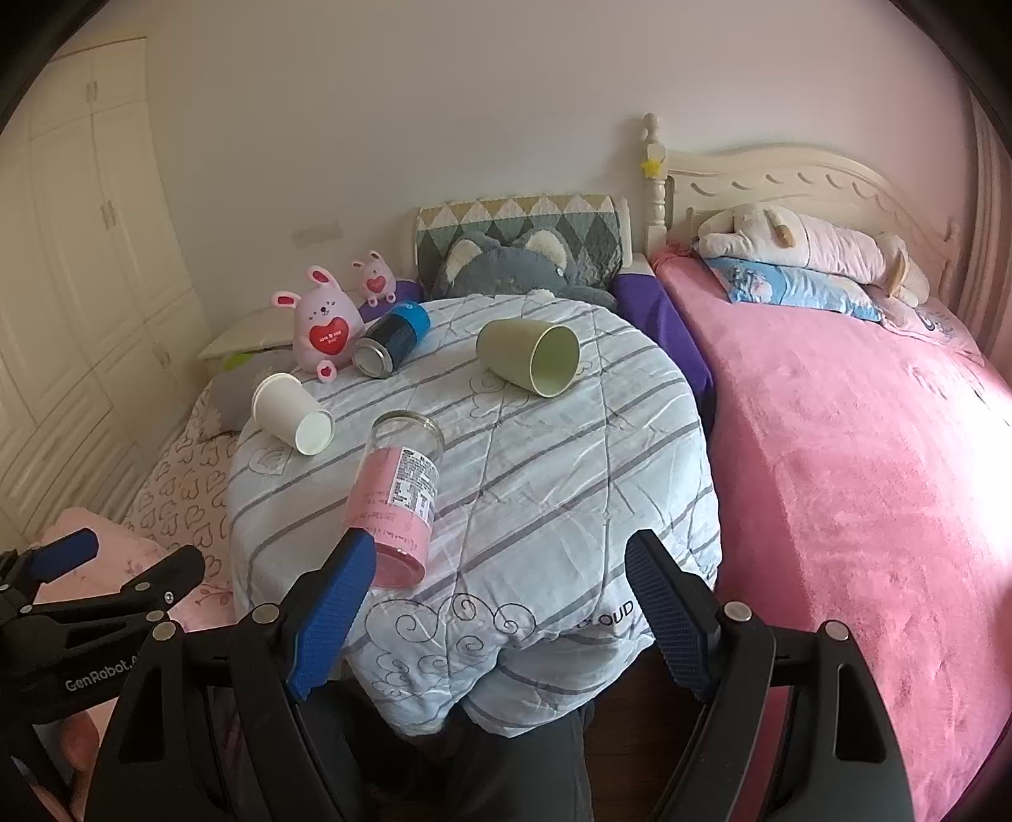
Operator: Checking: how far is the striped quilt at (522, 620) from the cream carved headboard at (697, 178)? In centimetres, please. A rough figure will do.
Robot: 139 cm
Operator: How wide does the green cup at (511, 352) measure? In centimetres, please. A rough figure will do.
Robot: 7 cm
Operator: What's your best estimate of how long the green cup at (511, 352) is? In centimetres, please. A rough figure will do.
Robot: 12 cm
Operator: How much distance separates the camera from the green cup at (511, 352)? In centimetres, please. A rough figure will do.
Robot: 40 cm
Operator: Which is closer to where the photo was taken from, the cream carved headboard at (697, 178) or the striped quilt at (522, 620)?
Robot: The striped quilt
